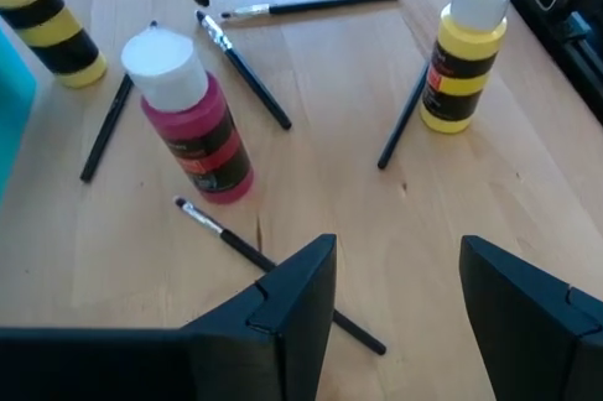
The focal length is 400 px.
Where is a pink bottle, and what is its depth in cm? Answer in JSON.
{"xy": [185, 104], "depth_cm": 16.3}
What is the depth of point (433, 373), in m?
0.19
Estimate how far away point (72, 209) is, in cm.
22.7
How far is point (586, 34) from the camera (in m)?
0.30
